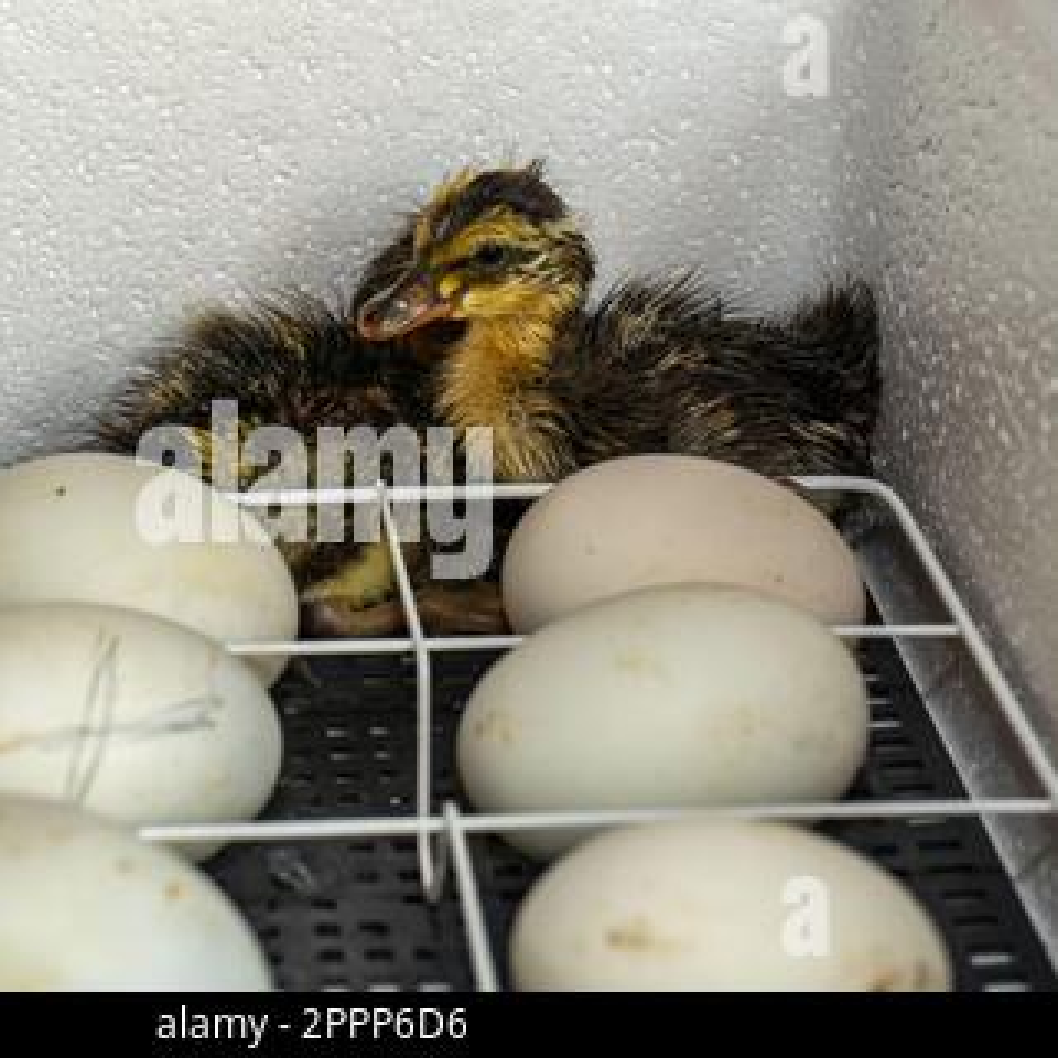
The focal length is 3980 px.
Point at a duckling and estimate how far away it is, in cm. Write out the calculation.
Position in the image: (616, 348)
Endpoints: (365, 276), (874, 421)
Size in pixels = √((874 − 365)² + (421 − 276)²) = 529 px
Physical size ≈ 9.3 cm
Depth = focal length × physical size ÷ size in pixels = 3980 × 9.3 ÷ 529 = 70.0 cm
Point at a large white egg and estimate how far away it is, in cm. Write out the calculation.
Position in the image: (722, 917)
Endpoints: (520, 910), (937, 930)
Size in pixels = √((937 − 520)² + (930 − 910)²) = 417 px
Physical size ≈ 5.8 cm
Depth = focal length × physical size ÷ size in pixels = 3980 × 5.8 ÷ 417 = 55.4 cm
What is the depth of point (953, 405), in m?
0.678
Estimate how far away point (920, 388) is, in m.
0.696
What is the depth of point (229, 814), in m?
0.598
